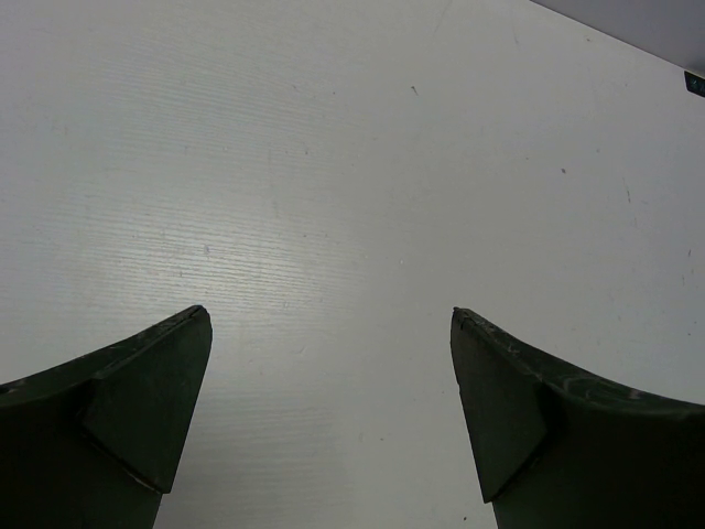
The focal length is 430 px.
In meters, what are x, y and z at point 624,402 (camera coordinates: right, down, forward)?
(0.044, 0.021, 0.067)

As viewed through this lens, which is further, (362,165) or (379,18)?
(379,18)

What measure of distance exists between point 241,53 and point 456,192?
23.3cm

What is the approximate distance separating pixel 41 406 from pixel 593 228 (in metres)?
0.55

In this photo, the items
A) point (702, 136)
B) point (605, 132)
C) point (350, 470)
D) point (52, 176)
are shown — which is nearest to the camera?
point (52, 176)

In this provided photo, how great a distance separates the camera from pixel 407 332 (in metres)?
0.38

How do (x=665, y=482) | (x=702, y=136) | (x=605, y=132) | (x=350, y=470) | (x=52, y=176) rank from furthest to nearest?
(x=702, y=136)
(x=605, y=132)
(x=350, y=470)
(x=52, y=176)
(x=665, y=482)

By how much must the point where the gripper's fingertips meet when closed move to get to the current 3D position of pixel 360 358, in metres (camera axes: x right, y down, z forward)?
(0.019, 0.057, 0.206)

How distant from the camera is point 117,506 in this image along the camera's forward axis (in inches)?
3.57

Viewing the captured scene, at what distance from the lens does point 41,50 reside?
11.88 inches

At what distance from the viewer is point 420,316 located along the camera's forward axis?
38.5 cm

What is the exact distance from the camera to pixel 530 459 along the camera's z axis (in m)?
0.08

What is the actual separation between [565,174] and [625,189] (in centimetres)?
10.3

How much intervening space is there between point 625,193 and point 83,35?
0.59m

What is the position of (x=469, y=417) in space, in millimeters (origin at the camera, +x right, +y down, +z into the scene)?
(37, 44, 126)

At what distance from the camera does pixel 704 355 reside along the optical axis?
537 mm

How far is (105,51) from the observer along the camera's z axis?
0.32 meters

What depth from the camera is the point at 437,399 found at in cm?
37.8

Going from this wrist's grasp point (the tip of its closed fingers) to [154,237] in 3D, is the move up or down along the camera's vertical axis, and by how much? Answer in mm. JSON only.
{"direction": "up", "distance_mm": 39}

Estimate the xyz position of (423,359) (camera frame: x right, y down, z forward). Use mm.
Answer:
(69, 80, 379)

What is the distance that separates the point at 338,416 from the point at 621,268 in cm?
38.8

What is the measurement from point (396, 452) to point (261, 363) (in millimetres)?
135

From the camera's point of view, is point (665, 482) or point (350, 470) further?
point (350, 470)

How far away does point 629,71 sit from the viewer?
22.84 inches

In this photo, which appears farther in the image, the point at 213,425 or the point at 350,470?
the point at 350,470

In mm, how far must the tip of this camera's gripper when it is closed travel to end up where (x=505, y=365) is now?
67

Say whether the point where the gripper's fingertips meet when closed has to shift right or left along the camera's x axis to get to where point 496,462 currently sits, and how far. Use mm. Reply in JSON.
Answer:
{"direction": "right", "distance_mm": 42}
